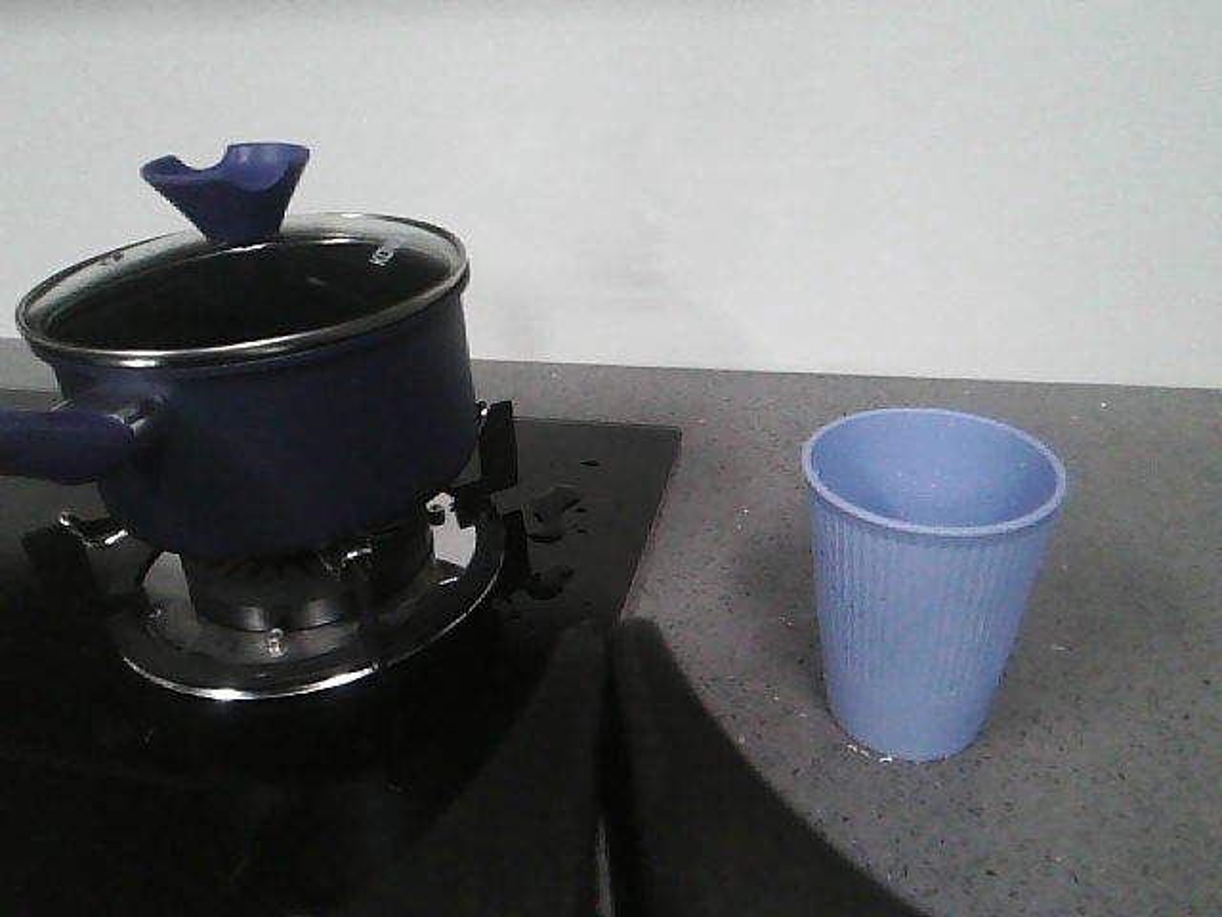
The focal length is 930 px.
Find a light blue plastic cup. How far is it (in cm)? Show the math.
Pixel: (936, 501)
Edge pixels: (846, 728), (955, 414)
Size in pixels = √((955 − 846)² + (728 − 414)²) = 332 px
True size ≈ 11.8 cm
Distance from the camera = focal length × true size / size in pixels = 930 × 11.8 / 332 = 33.1 cm
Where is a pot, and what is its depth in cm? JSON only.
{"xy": [270, 392], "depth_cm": 31.8}
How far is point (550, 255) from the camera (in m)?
0.618
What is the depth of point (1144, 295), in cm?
56.1
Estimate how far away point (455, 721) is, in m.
0.349
